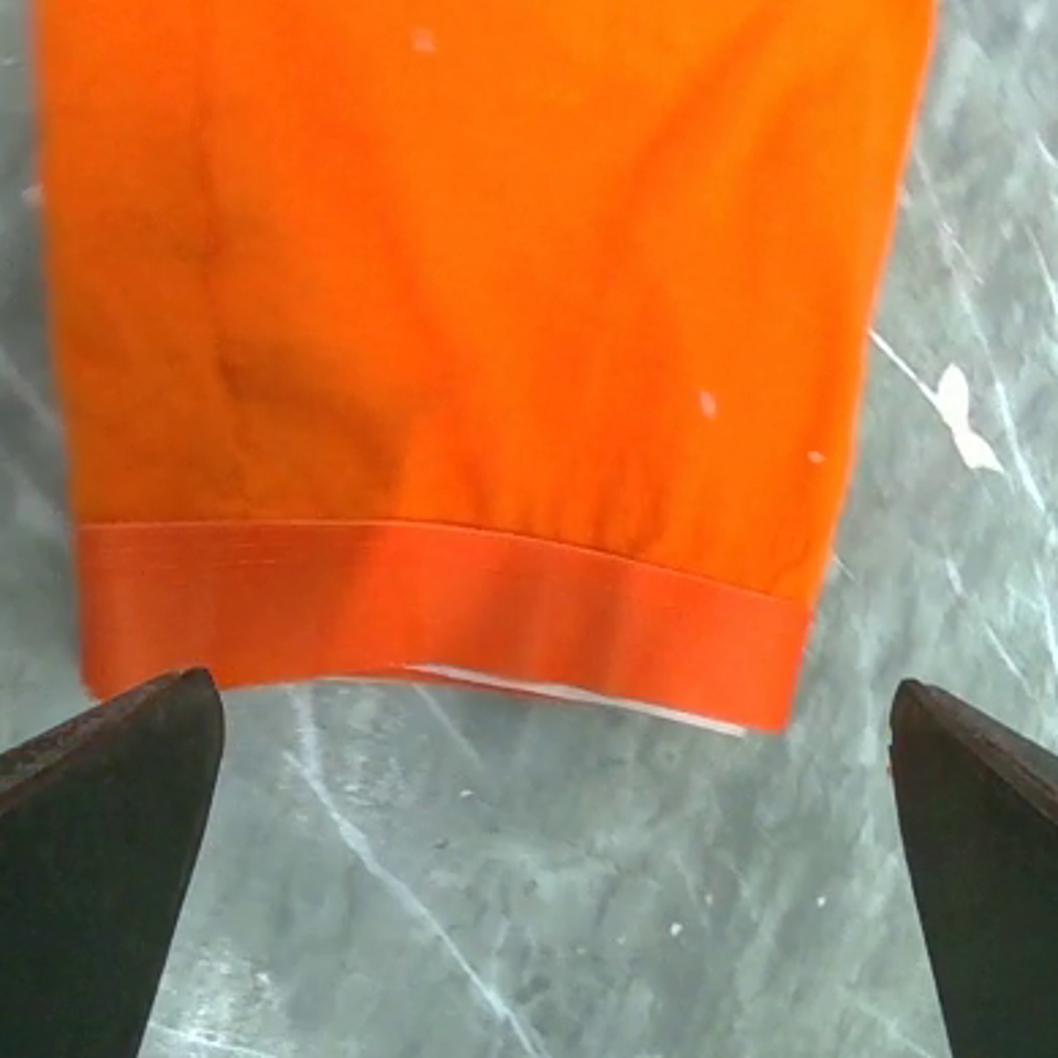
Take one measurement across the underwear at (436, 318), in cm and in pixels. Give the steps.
Actual size ≈ 17.1 cm
Edges: (53, 318), (866, 318)
Apparent size = 866 - 53 = 813 px
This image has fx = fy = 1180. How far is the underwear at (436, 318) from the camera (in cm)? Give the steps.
Distance = focal length · actual size / apparent size = 1180 · 17.1 / 813 = 24.8 cm
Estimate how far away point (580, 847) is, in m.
0.27
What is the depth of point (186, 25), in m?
0.20
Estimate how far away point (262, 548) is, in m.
0.22
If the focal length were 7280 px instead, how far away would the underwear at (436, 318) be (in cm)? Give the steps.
Distance = focal length · actual size / apparent size = 7280 · 17.1 / 813 = 153.1 cm
